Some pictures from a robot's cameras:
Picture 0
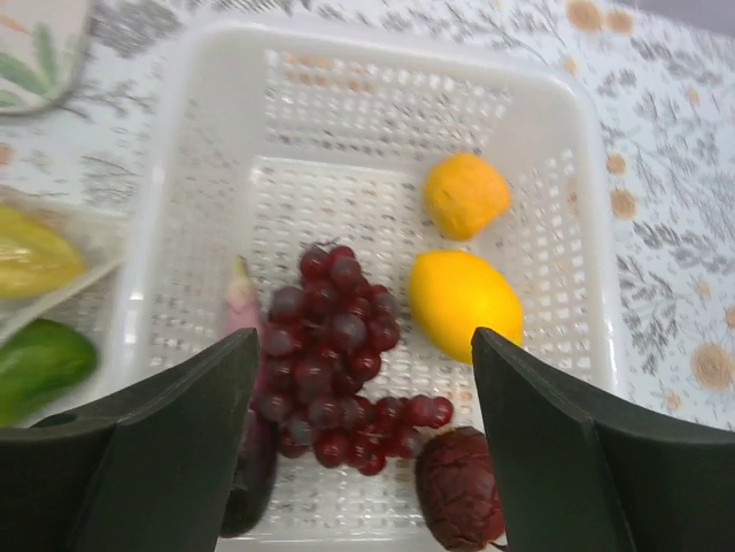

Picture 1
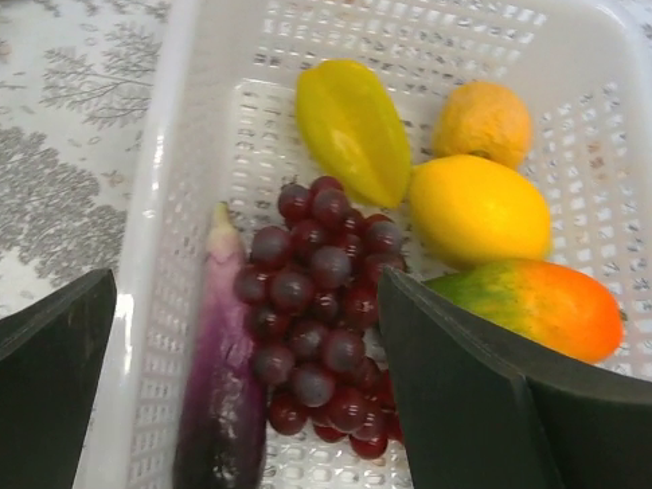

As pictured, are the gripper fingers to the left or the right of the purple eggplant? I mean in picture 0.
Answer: Right
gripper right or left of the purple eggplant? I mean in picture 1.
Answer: Right
